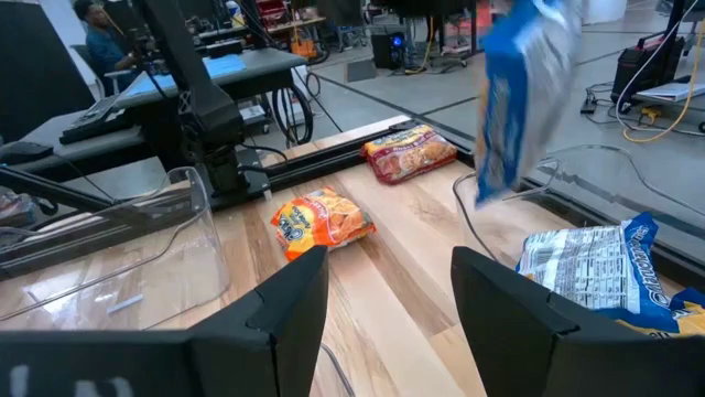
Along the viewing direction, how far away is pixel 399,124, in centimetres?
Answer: around 76.6 centimetres
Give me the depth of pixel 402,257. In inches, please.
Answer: around 16.8 inches
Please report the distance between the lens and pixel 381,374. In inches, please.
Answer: around 11.8 inches
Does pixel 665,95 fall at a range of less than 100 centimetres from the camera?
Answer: no
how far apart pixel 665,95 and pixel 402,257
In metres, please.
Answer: around 3.041 metres
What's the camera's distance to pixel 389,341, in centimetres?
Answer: around 32.6 centimetres
